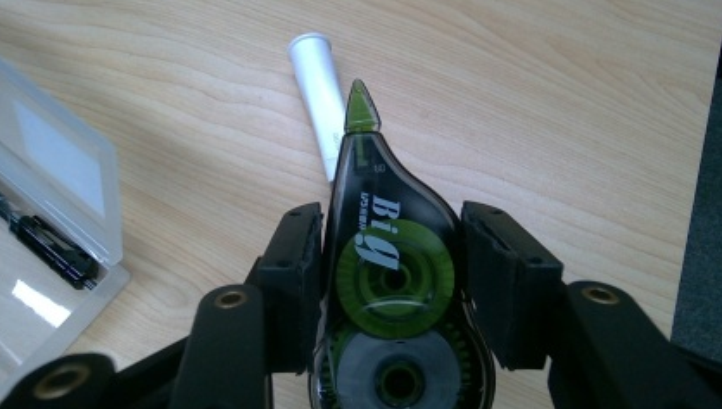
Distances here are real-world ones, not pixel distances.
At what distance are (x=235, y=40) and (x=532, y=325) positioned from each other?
0.794 feet

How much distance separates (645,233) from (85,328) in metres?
0.300

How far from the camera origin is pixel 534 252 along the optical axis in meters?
0.073

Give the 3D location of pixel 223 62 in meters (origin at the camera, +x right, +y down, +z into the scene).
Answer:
(-0.087, -0.089, 0.236)

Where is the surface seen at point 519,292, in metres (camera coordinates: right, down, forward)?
(0.030, 0.017, 0.071)

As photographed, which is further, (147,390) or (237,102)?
(237,102)

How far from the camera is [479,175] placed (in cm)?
21.6

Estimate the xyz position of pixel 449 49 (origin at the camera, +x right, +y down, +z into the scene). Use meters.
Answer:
(0.058, -0.101, 0.243)

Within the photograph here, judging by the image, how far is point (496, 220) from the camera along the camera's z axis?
0.088 metres

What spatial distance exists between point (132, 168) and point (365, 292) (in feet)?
0.608

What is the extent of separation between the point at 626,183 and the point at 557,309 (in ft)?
0.624

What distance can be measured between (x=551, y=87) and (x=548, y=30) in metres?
0.045

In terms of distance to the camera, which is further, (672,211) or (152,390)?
(672,211)

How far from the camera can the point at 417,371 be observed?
0.087m

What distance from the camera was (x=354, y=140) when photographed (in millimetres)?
94

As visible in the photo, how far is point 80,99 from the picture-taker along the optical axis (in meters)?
0.226

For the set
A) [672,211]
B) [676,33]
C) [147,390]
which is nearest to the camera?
[147,390]

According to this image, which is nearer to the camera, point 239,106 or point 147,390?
point 147,390

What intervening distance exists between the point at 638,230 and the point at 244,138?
229mm

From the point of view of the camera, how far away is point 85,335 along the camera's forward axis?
184mm

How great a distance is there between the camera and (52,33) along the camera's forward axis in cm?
24.1

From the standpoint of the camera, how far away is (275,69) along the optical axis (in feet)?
0.772

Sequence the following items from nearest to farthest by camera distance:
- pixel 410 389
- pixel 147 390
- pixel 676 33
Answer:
pixel 147 390
pixel 410 389
pixel 676 33
